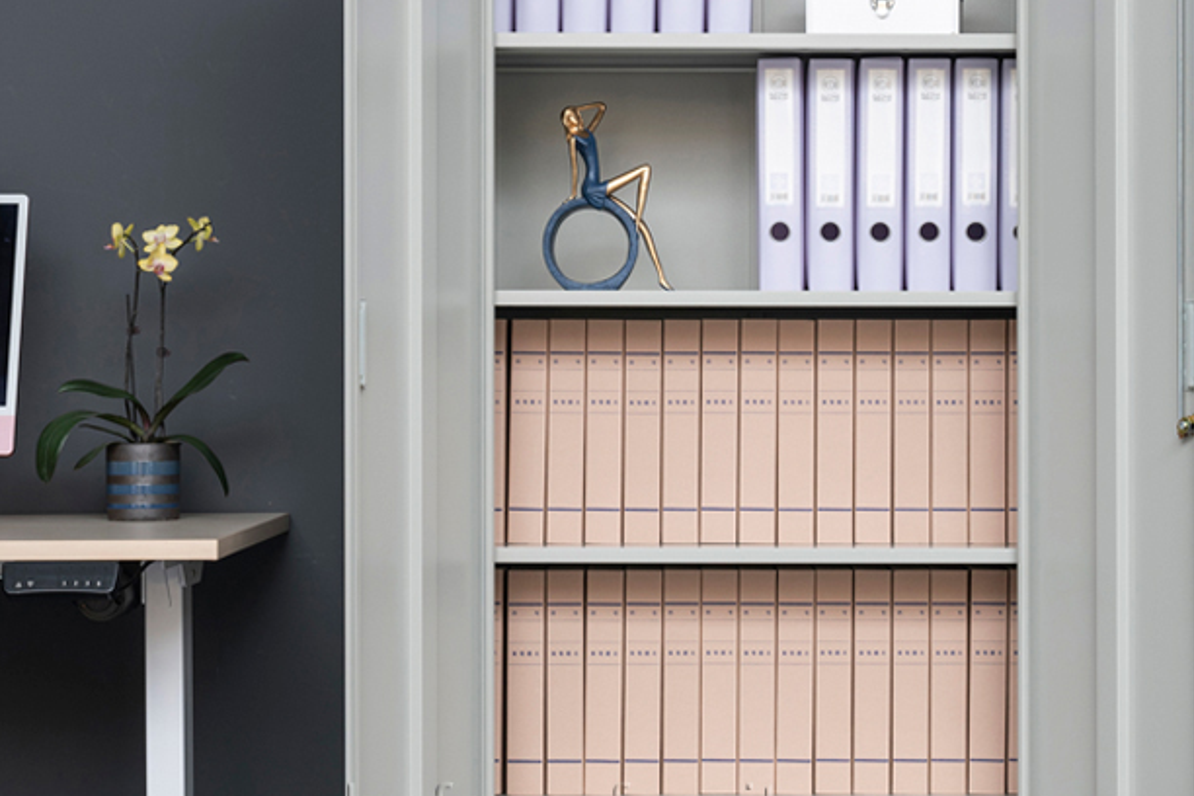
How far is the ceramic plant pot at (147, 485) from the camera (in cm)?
234.6
